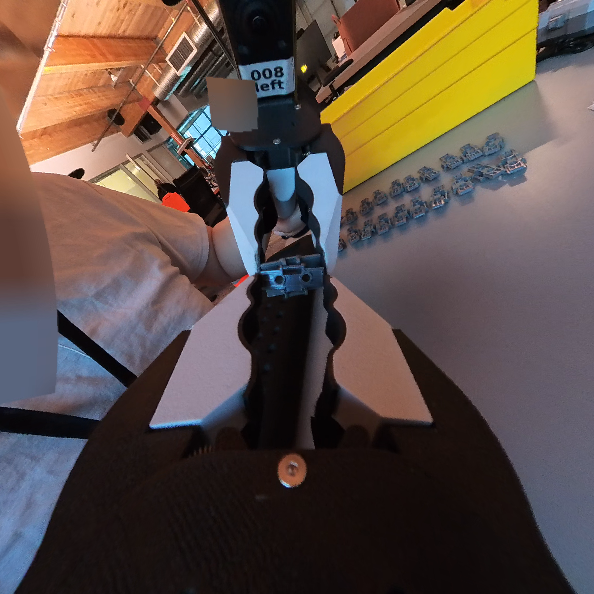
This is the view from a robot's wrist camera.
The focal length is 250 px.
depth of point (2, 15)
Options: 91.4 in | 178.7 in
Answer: 91.4 in
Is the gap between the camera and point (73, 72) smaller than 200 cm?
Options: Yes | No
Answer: No
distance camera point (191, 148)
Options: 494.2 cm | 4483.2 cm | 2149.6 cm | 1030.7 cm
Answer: 494.2 cm
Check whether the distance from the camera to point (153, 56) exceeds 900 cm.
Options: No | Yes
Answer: No
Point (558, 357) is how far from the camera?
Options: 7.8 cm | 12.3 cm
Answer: 12.3 cm
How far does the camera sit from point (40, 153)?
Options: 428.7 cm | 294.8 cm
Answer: 428.7 cm
